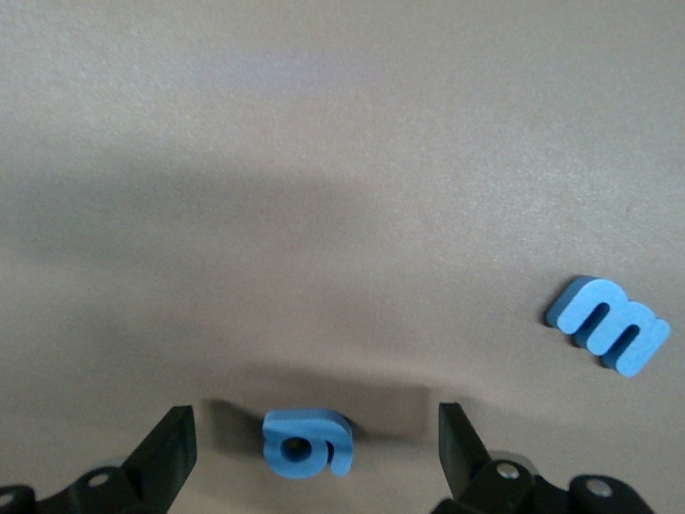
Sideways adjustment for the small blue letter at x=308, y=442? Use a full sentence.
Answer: With respect to the gripper tips, the lateral displacement of the small blue letter at x=308, y=442 is 0.3 centimeters to the left.
